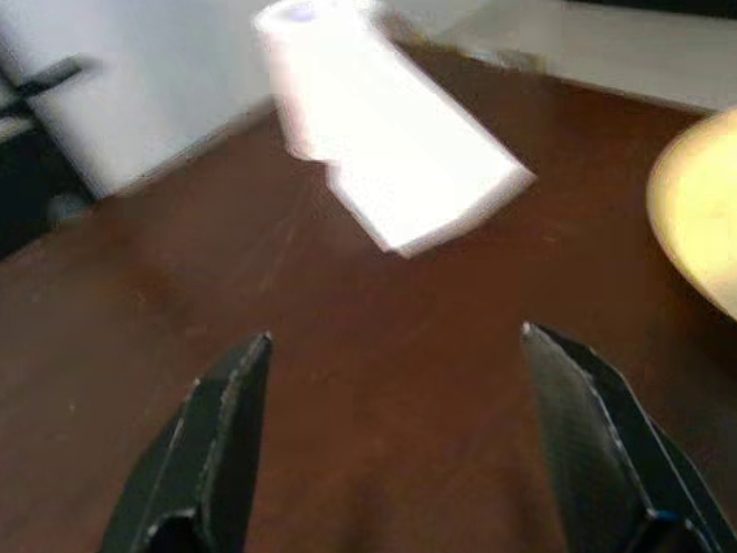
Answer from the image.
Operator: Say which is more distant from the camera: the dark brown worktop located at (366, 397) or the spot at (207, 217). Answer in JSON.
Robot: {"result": "spot at (207, 217)"}
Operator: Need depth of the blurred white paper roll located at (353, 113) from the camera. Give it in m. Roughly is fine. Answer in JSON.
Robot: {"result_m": 0.35}
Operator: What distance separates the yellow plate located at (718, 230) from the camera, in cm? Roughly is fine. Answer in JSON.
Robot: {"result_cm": 26}
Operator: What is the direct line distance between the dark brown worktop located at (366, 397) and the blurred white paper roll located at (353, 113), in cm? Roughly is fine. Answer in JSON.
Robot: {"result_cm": 19}
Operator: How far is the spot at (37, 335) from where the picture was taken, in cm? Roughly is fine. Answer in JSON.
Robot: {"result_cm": 32}
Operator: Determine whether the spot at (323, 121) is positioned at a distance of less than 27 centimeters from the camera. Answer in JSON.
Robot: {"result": false}
